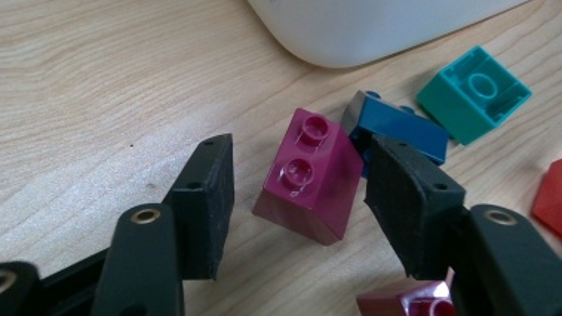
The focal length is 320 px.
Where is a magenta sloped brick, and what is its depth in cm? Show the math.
Location: (310, 186)
Edges: (275, 160), (354, 193)
Span in the image = √((354 - 275)² + (193 - 160)²) = 86 px
Actual span ≈ 2.6 cm
Depth = focal length × actual span / span in the image = 320 × 2.6 / 86 = 9.7 cm
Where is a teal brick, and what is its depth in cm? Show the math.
Location: (473, 94)
Edges: (445, 68), (501, 123)
Span in the image = √((501 - 445)² + (123 - 68)²) = 78 px
Actual span ≈ 3.1 cm
Depth = focal length × actual span / span in the image = 320 × 3.1 / 78 = 12.7 cm
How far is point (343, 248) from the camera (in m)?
0.118
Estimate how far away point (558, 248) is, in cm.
13.3
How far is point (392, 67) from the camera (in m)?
0.163
